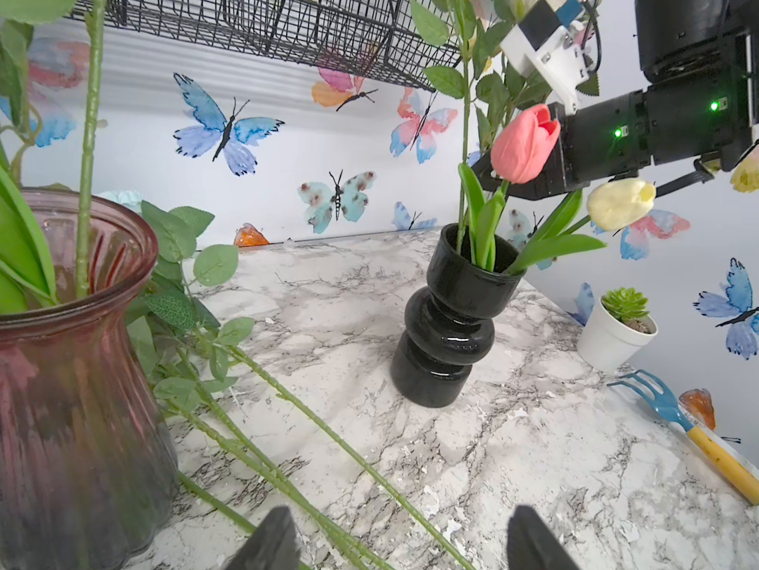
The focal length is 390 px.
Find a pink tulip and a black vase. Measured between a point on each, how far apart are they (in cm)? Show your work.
Pink tulip: pixel (526, 140), depth ≈ 23.4 cm
Black vase: pixel (453, 306), depth ≈ 37.9 cm
Gap across the image ≈ 9.9 cm
Depth gap = 37.9 - 23.4 = 14.5 cm
Straight-line distance = √(gap across the image² + depth gap²) = √(9.9² + 14.5²) = 17.6 cm
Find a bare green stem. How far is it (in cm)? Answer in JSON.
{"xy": [191, 485], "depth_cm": 31.2}
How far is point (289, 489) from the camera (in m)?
0.333
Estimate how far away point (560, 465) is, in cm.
44.6
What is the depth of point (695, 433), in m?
0.534
